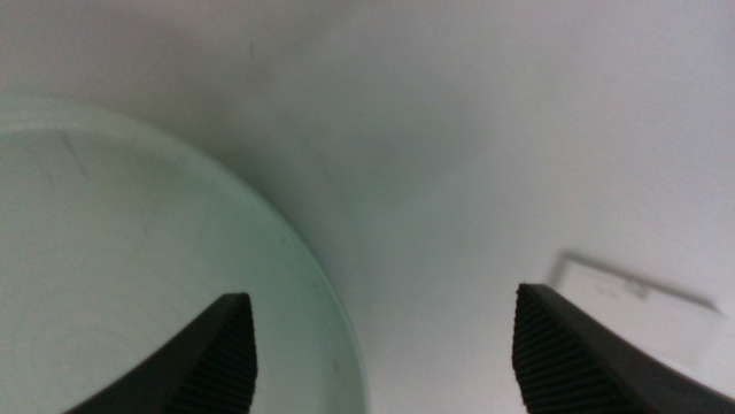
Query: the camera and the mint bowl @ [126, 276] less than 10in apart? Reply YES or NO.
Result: YES.
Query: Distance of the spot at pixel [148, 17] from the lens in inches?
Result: 6.4in.
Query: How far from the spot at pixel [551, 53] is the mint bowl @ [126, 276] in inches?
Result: 6.2in.
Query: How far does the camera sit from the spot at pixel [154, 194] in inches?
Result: 6.9in.
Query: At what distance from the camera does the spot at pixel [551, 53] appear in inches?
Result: 6.1in.
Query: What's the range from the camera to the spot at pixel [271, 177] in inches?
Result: 6.6in.
